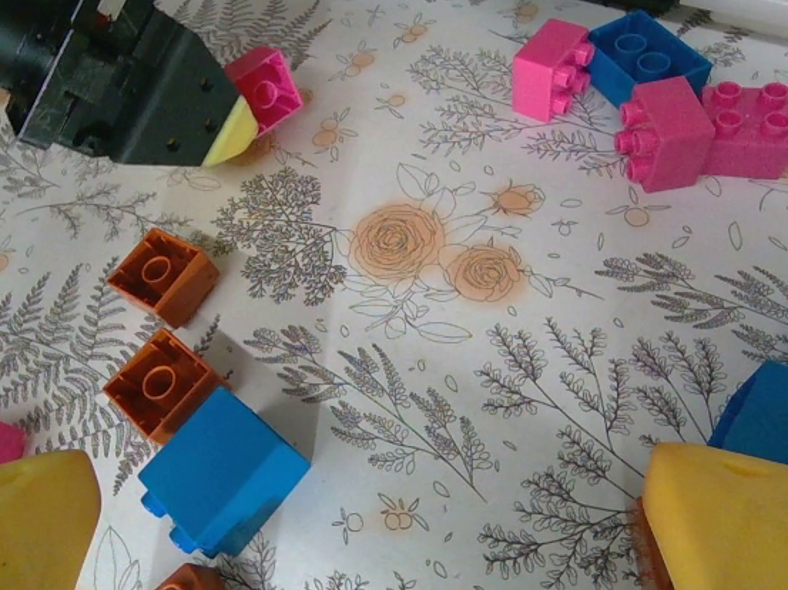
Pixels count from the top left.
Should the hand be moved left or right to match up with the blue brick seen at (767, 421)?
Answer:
Right.
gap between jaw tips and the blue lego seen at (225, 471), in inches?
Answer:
4 in.
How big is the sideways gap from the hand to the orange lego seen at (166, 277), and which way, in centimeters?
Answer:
8 cm left.
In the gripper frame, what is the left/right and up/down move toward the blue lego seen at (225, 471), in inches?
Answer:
2 in left and 2 in down.
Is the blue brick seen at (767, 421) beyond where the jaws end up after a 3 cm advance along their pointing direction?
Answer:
Yep.
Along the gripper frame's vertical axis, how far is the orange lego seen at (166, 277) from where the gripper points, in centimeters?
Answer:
3 cm down.
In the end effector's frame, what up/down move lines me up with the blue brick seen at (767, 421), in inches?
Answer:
1 in down.
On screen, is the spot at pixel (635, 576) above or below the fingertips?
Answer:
Below.
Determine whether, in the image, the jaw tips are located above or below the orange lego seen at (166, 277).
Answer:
Below.
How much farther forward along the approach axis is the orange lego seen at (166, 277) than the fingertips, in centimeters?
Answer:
14 cm.
